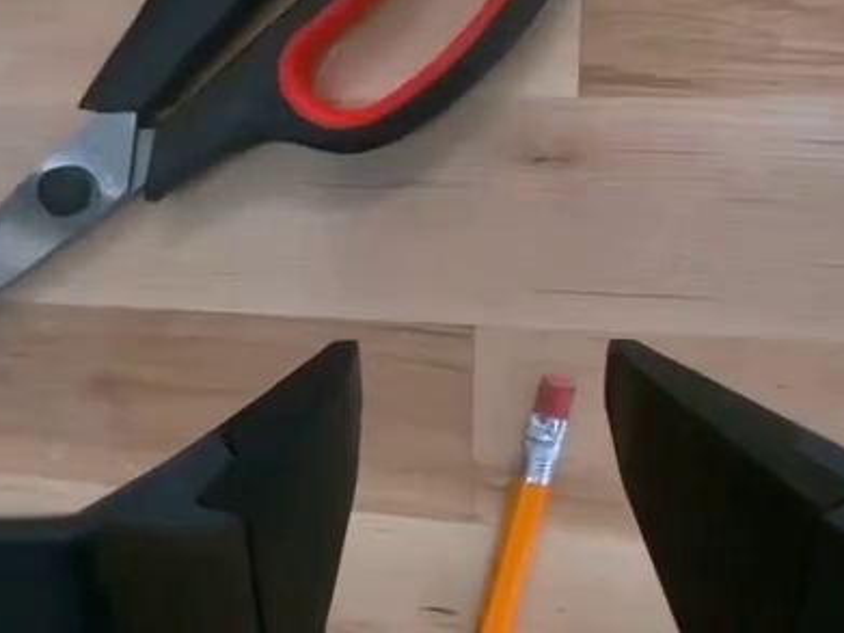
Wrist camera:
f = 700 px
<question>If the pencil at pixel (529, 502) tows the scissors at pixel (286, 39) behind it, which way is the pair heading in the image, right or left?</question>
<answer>right</answer>
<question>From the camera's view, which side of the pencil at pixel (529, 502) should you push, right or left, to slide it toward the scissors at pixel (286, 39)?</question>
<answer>right</answer>
